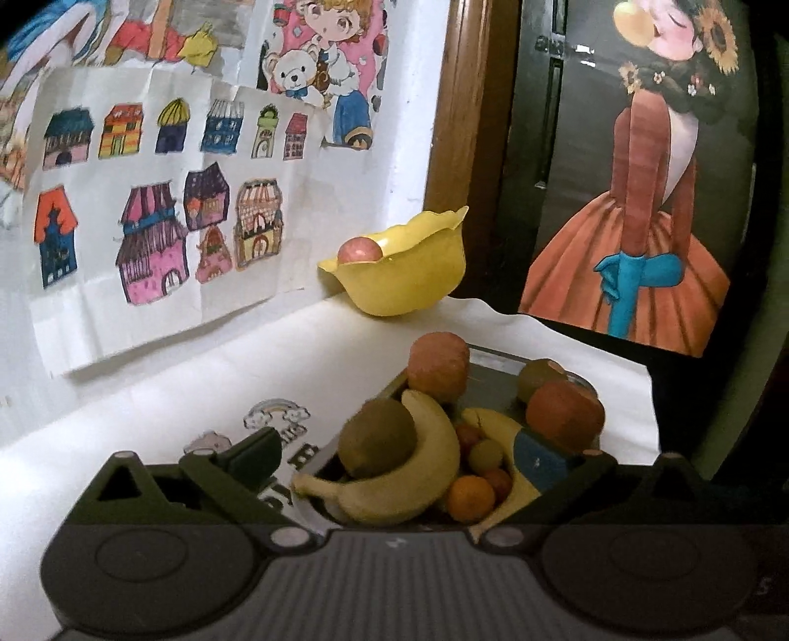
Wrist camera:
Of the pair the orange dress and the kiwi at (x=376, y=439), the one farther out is the orange dress.
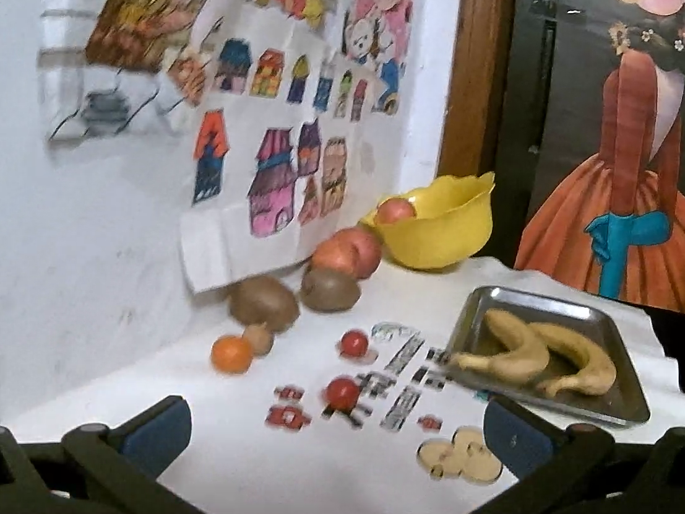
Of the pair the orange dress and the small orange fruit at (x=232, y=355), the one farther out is the orange dress.
